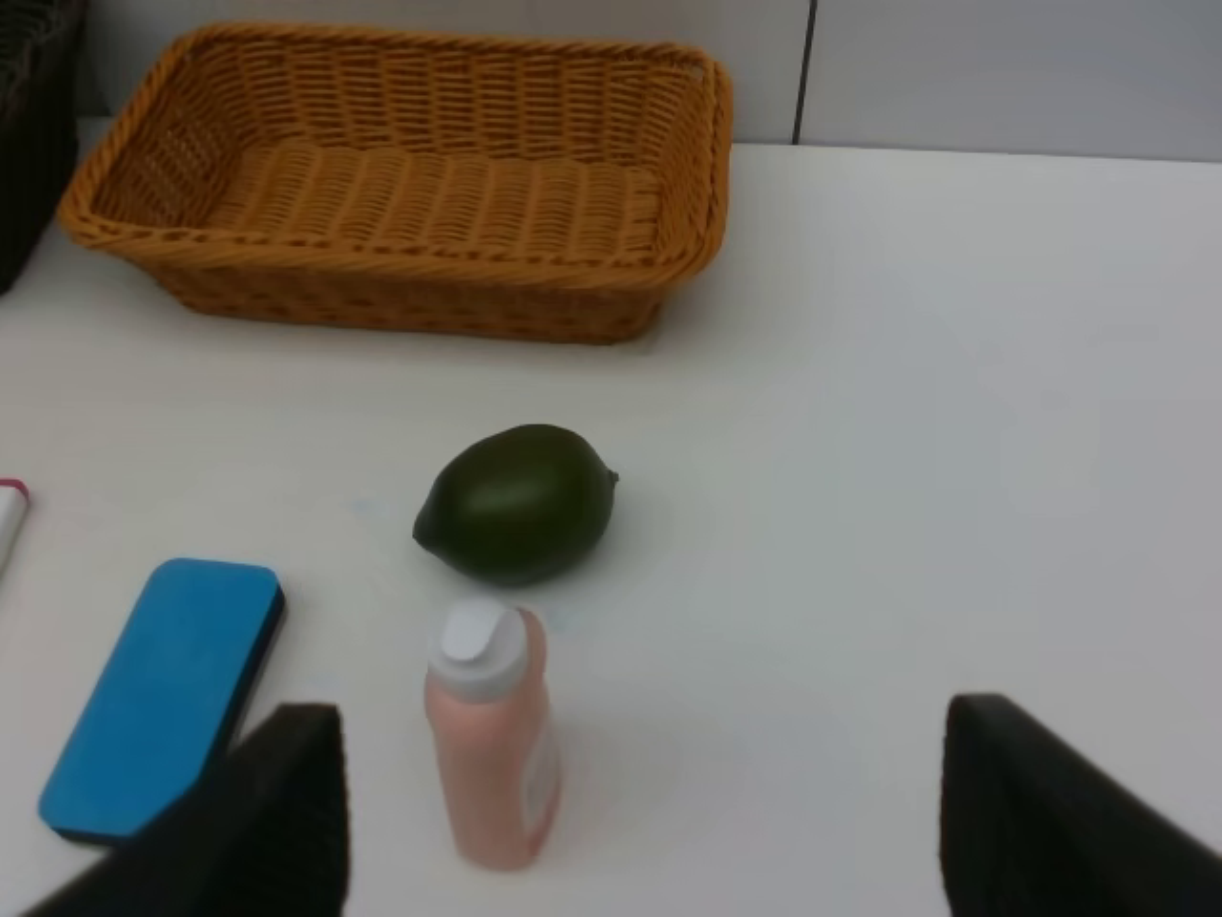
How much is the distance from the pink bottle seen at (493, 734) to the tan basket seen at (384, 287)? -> Roughly 9.8 inches
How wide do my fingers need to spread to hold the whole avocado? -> Roughly 2.5 inches
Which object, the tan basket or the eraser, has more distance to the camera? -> The tan basket
